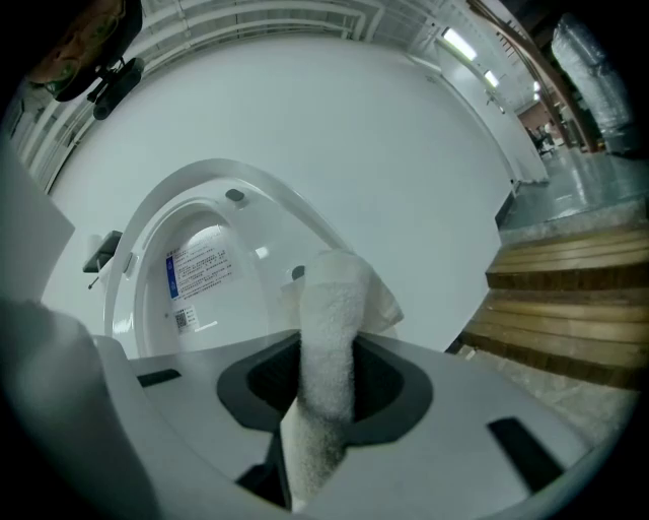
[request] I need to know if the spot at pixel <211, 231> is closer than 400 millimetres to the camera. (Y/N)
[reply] Y
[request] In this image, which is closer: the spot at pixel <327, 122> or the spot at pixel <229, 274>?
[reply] The spot at pixel <229, 274>
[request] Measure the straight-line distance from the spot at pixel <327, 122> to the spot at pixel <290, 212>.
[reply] 418 millimetres
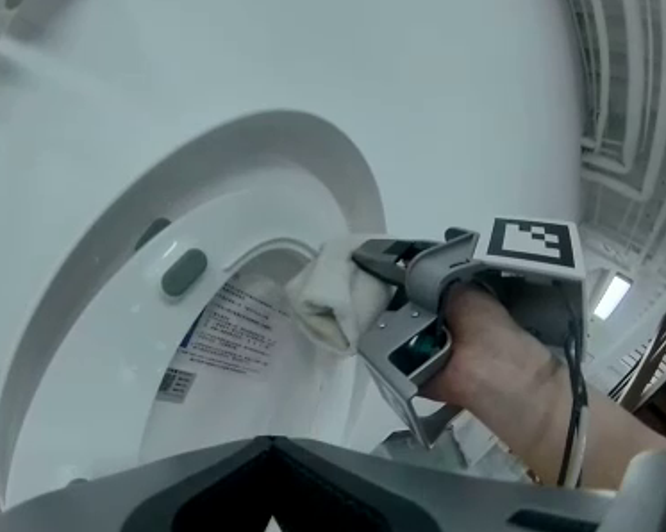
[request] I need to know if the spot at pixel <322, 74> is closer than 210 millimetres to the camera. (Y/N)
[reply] N
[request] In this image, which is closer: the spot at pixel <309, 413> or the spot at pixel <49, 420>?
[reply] The spot at pixel <49, 420>
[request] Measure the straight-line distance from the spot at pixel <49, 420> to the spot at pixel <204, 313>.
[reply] 159 millimetres
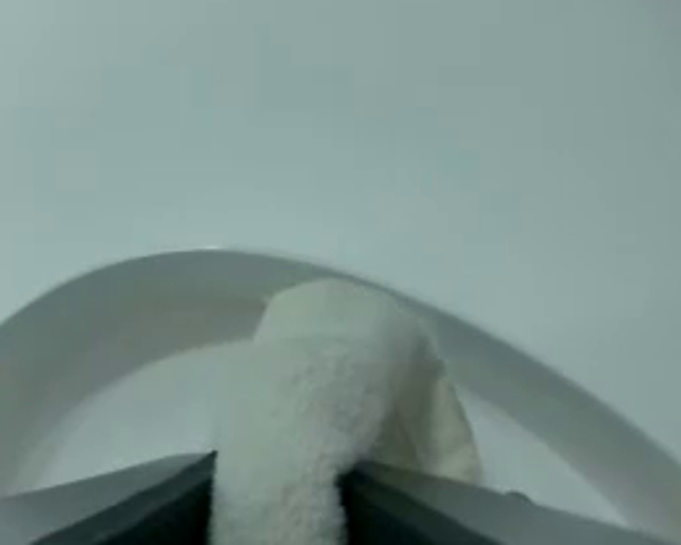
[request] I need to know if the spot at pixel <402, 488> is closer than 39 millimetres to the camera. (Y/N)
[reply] N
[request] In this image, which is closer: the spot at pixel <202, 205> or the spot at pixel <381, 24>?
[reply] The spot at pixel <202, 205>
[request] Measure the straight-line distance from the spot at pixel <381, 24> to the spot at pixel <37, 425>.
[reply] 391 millimetres
